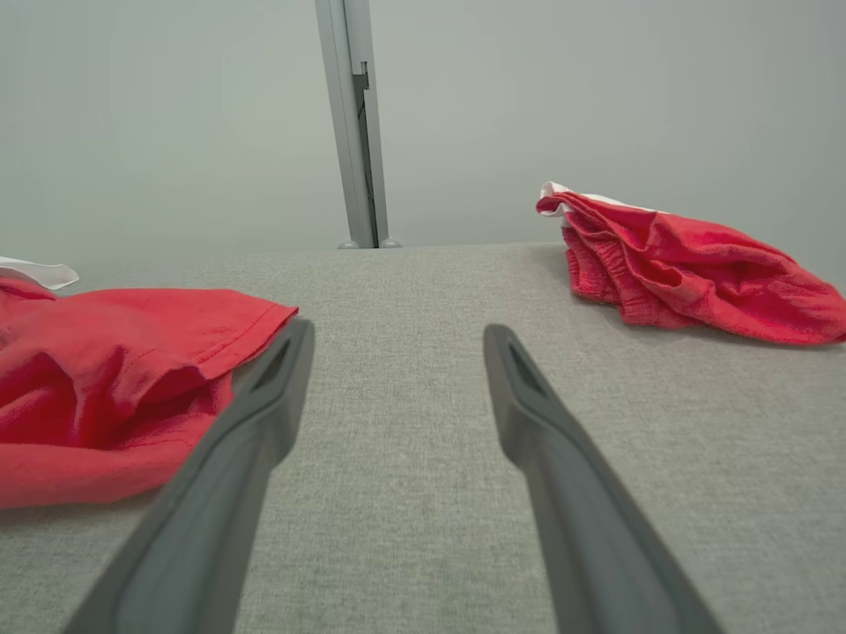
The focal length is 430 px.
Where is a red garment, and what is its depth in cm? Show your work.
Location: (678, 269)
Edge pixels: (686, 326), (708, 222)
Span in the image = sqrt((708 - 686)**2 + (326 - 222)**2) = 106 px
True span ~ 6.3 cm
Distance = focal length * true span / span in the image = 430 * 6.3 / 106 = 25.6 cm
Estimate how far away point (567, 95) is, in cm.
55.2
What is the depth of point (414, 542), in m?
0.163
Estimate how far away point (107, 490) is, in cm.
16.8
